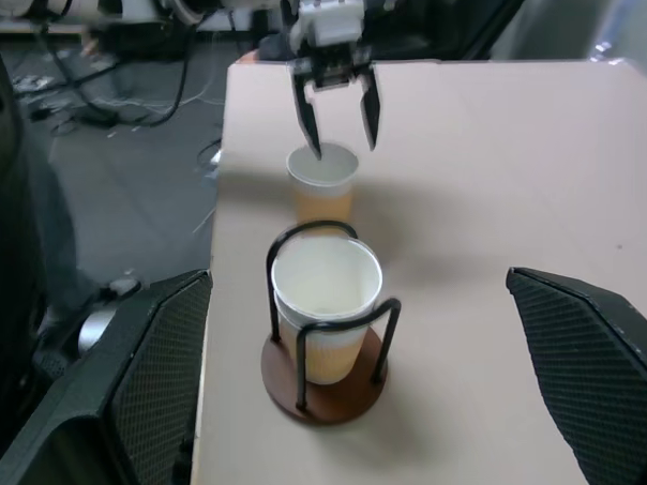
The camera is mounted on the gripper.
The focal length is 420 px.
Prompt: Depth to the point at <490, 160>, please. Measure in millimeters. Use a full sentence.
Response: The depth of the point at <490, 160> is 561 millimeters.

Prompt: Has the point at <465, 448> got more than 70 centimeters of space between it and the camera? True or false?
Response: False

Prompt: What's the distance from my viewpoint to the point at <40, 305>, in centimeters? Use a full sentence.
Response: Relative to the camera, the point at <40, 305> sits at a depth of 35.6 centimeters.

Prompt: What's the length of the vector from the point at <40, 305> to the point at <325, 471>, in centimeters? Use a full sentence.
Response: Taking depth into account, the point at <40, 305> and the point at <325, 471> are 27.2 centimeters apart.

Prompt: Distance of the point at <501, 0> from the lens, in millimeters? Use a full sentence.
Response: From where the picture was taken, the point at <501, 0> is about 1028 millimeters away.

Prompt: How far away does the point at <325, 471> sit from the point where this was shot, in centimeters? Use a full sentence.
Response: The range from the camera to the point at <325, 471> is 29.5 centimeters.

